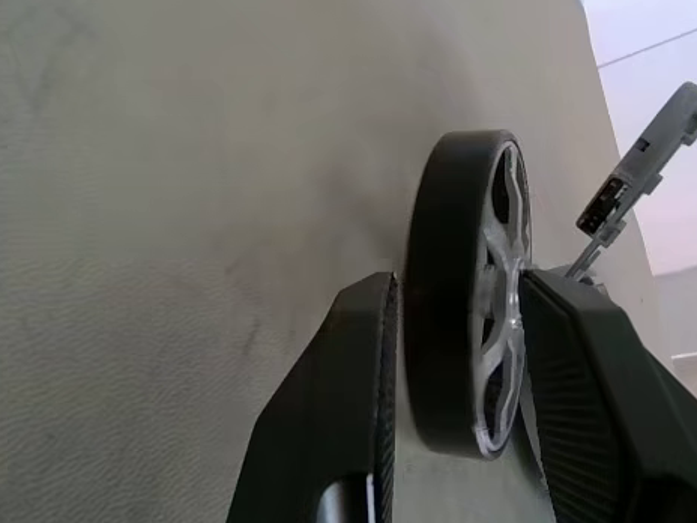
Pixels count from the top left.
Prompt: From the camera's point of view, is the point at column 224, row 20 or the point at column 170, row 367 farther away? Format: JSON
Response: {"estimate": "point at column 224, row 20"}

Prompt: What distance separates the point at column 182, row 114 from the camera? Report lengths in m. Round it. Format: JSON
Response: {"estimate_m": 0.11}

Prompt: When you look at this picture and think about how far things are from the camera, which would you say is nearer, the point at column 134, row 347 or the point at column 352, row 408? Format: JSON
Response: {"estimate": "point at column 352, row 408"}

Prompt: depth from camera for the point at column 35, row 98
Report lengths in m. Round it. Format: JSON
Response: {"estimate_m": 0.09}

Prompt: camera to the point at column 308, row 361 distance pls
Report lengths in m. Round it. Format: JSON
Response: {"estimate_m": 0.08}

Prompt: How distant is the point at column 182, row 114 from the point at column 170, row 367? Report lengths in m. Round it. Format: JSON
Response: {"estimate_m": 0.05}

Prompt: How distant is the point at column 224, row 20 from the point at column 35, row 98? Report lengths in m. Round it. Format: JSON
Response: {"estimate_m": 0.05}

